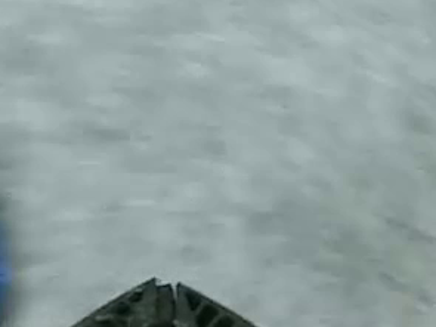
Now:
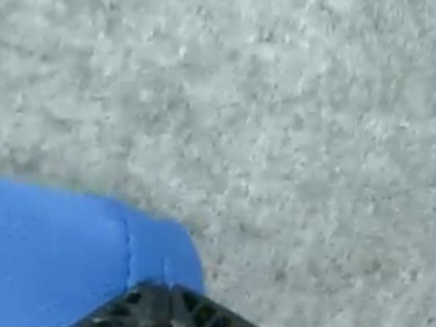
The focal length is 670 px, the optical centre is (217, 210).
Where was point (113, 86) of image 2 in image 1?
out of view
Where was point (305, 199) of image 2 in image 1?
[145, 105]
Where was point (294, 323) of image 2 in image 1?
[155, 196]
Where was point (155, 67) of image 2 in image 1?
[11, 28]
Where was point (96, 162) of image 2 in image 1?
out of view
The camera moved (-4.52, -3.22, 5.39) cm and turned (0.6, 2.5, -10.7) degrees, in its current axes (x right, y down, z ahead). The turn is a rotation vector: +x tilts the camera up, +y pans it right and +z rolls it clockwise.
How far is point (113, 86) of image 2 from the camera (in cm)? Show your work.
In image 1: out of view, so can't triangulate
Depth by eye ≈ 13.9 cm
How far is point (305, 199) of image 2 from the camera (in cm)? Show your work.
In image 1: (145, 105)
Lens distortion: small
Without the rotation = (145, 105) rotated by (-0.6, -2.5, 10.7) degrees = (136, 97)
Parallax in x = 136 - 305 = -169 px
Pixels from centre = 136 - 217 = -81 px
Depth = (focal length * move right - pixels from centre * move ahead) / parallax = (670 * (-4.52) - (-81) * 5.39) / (-169) = (-3028.4 - (-436.59)) / (-169) = -2591.81 / (-169) = 15.3 cm
